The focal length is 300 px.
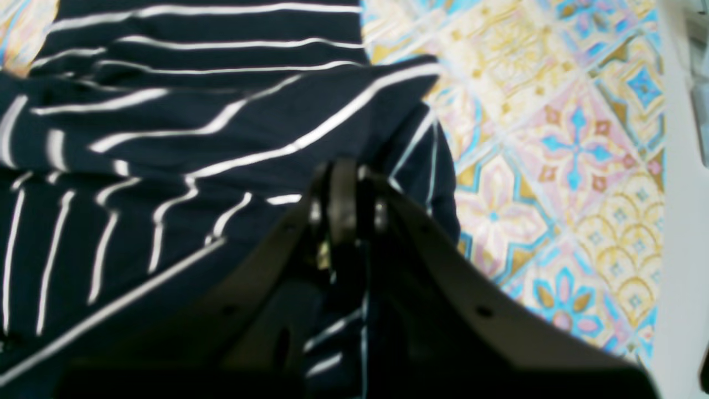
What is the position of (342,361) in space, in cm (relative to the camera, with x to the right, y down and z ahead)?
(-0.7, 8.9, 16.7)

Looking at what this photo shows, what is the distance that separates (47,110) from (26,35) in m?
0.063

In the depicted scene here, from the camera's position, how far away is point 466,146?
0.221 m

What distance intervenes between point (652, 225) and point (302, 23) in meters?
0.316

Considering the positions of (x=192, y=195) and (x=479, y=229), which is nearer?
(x=192, y=195)

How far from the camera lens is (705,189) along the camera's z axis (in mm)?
260

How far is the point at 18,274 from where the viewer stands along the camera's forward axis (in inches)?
6.00

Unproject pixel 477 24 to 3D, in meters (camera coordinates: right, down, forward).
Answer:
(0.095, -0.135, 0.233)

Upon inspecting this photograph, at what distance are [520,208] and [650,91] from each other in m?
0.172

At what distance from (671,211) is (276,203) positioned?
32.0 cm

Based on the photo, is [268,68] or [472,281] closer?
[472,281]

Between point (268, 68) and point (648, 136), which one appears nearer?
point (268, 68)

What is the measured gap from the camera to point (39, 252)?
155 millimetres

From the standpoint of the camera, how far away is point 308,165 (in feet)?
0.588

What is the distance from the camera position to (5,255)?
5.98 inches

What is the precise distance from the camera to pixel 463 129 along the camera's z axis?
8.72 inches

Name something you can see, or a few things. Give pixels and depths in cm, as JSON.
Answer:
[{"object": "T-shirt", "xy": [193, 138], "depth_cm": 17.4}]

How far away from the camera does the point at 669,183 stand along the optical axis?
25.3 centimetres
